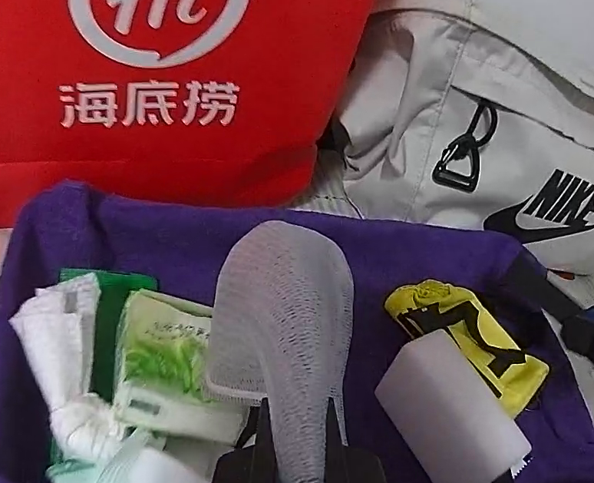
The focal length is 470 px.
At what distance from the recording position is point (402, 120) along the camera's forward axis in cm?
30.7

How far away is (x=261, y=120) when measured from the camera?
0.270m

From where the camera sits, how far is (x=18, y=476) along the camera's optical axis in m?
0.147

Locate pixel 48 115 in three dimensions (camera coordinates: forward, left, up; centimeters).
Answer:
(22.2, 13.1, 7.0)

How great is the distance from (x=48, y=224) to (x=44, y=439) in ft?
0.373

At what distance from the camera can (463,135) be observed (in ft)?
0.989

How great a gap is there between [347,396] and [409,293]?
0.076 meters

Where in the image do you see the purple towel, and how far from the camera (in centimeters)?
(179,243), 26.9 centimeters

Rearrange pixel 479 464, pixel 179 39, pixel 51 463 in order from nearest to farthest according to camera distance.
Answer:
pixel 51 463, pixel 479 464, pixel 179 39

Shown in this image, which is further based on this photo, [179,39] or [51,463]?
[179,39]

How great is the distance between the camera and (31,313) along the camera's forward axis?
0.185 metres

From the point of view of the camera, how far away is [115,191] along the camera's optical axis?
10.71 inches

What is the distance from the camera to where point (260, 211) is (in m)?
0.284

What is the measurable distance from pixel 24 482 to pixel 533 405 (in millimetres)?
299

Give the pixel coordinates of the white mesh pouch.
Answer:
(283, 320)

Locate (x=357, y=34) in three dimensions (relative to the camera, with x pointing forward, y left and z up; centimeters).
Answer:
(24.5, -3.3, 11.6)

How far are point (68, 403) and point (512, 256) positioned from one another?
0.306m

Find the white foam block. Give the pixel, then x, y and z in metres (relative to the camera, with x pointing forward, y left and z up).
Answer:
(444, 412), at (0.207, -0.071, -0.081)

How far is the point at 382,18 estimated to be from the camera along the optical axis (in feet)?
0.971

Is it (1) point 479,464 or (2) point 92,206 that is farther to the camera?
(2) point 92,206
